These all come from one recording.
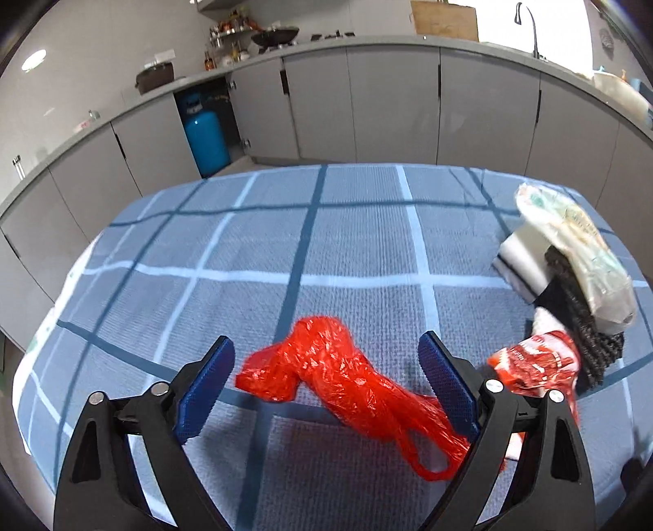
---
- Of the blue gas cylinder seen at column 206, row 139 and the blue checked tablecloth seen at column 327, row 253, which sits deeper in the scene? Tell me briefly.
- The blue gas cylinder, by depth.
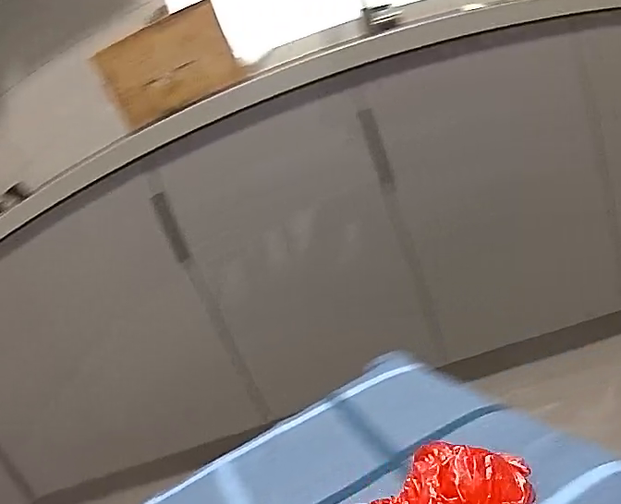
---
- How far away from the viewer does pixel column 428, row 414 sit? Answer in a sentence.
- The camera is 14.9 inches from pixel column 428, row 414.
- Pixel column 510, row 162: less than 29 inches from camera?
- nope
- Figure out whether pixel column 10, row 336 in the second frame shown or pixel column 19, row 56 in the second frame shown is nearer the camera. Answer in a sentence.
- The closer one is pixel column 10, row 336 in the second frame shown.
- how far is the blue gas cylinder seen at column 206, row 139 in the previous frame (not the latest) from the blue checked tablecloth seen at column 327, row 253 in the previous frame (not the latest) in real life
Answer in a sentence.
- I'd say 63.4 inches.
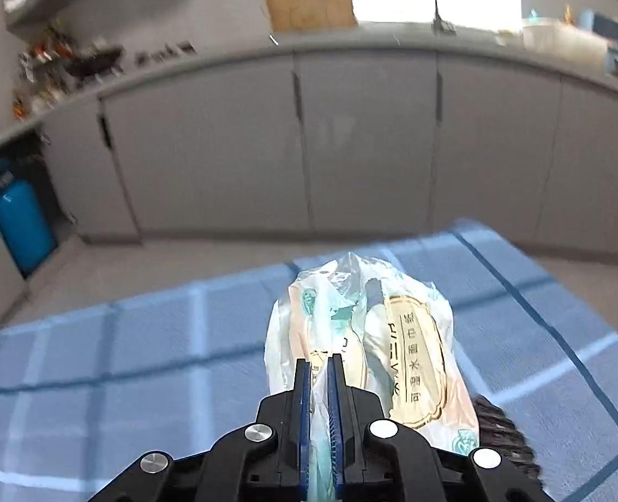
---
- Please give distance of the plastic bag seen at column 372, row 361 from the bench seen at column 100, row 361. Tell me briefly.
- Roughly 11.2 inches in a straight line.
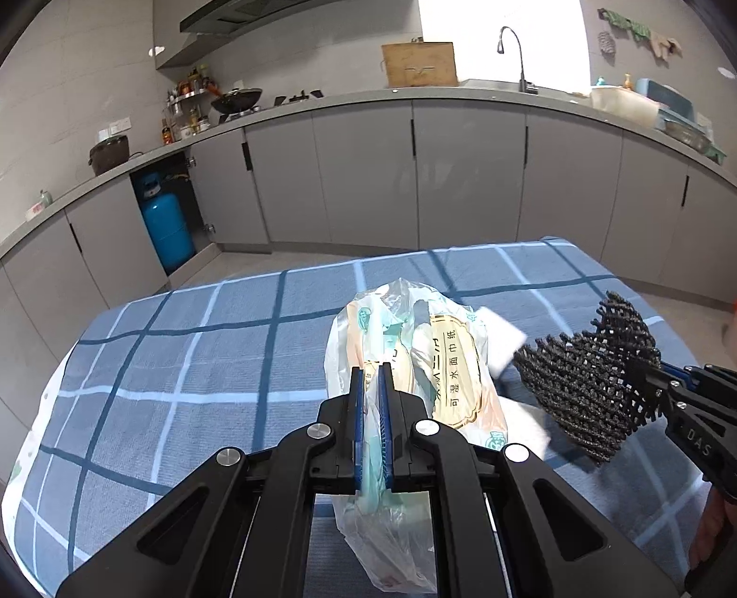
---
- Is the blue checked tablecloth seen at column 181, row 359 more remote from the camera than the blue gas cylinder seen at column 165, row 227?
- nope
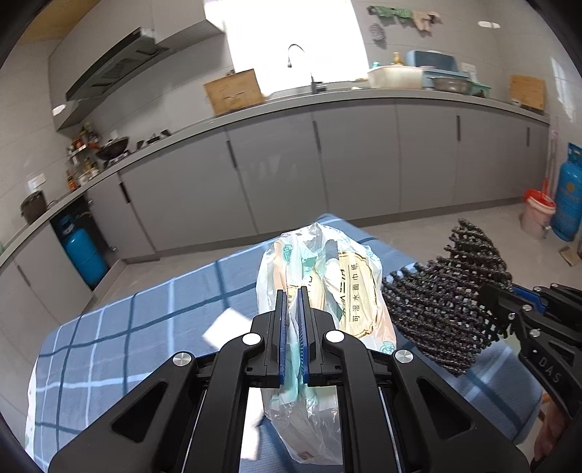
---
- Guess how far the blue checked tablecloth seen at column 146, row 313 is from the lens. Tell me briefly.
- Roughly 13.5 inches.
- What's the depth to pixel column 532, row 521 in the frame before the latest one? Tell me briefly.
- Somewhere near 1.6 inches.
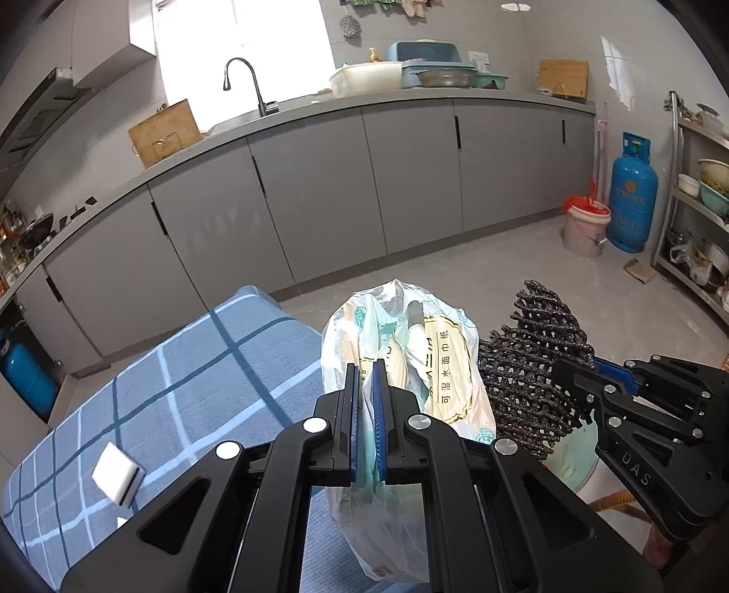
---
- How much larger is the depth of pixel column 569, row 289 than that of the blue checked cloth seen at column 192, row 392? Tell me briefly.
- by 26.6 inches
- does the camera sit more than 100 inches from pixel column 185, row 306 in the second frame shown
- nope
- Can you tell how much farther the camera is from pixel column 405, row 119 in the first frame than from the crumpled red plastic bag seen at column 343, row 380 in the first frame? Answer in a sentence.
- Pixel column 405, row 119 in the first frame is 32.5 inches farther back.
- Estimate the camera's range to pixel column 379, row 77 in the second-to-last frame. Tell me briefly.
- About 34.3 inches.
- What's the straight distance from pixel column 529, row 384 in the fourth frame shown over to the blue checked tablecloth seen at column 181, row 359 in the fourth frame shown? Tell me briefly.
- roughly 14.0 inches
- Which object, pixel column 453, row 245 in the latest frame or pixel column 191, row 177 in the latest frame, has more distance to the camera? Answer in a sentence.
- My answer is pixel column 453, row 245 in the latest frame.
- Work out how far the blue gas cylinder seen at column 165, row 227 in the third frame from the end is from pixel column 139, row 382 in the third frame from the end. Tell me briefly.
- About 59.1 inches apart.
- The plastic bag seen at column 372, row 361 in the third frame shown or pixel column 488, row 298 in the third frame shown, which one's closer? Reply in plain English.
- The plastic bag seen at column 372, row 361 in the third frame shown, by the look of it.
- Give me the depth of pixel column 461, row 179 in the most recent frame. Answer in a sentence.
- The depth is 44.1 inches.
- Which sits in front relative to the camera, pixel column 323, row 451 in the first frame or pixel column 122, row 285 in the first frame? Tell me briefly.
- Closer: pixel column 323, row 451 in the first frame
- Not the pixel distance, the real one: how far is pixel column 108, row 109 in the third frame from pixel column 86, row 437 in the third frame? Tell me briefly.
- approx 51.5 inches
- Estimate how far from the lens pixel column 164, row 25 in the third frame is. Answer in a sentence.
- It's 53.0 inches away.
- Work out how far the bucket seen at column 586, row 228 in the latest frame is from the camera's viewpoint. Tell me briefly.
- Estimated at 38.5 inches.
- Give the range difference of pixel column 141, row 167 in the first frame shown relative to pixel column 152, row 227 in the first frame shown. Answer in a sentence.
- It's 27.4 inches farther away.
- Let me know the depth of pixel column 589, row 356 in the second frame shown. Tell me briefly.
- 44.0 inches, roughly.
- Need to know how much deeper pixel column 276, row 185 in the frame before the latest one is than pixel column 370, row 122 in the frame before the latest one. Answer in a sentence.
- That's about 8.4 inches.
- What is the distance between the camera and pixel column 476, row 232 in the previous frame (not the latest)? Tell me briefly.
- Roughly 5.0 inches.
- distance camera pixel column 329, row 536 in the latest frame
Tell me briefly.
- 5.8 inches or so.
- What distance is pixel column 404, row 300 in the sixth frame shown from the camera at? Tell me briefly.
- About 5.8 inches.
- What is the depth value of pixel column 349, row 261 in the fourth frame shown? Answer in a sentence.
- The depth is 16.1 inches.
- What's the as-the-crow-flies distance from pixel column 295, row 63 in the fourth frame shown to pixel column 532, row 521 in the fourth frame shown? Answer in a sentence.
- It comes to 79.7 inches.
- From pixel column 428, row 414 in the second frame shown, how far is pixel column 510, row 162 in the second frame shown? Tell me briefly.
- Somewhere around 30.7 inches.
